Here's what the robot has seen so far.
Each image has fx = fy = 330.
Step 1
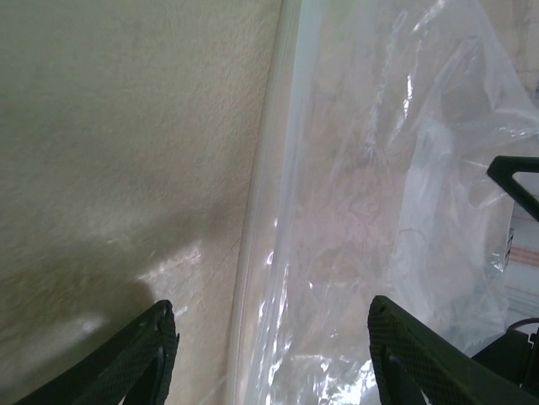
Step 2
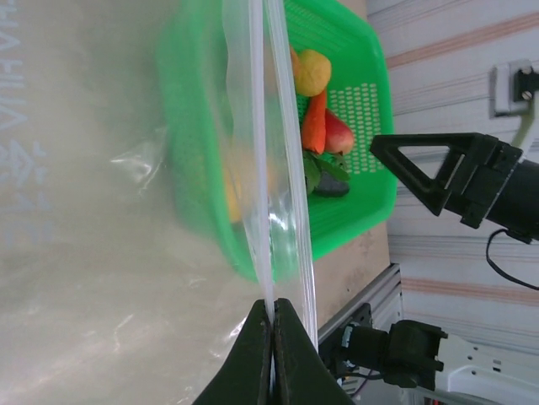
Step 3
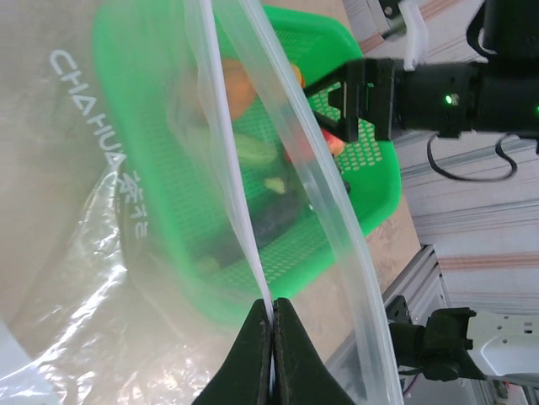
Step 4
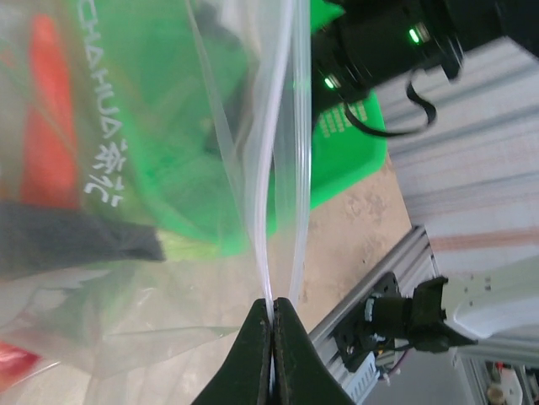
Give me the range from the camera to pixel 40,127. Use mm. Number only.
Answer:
233
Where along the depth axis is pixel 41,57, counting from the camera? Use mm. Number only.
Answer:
235
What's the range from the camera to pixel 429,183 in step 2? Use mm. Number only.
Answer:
278
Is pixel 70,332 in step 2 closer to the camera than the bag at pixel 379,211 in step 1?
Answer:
no
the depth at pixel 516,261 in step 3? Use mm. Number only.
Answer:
654
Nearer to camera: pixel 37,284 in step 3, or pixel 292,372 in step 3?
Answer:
pixel 292,372 in step 3
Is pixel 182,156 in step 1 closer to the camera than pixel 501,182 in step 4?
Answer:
yes
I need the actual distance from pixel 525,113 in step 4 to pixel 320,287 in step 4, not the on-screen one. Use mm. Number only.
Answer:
486
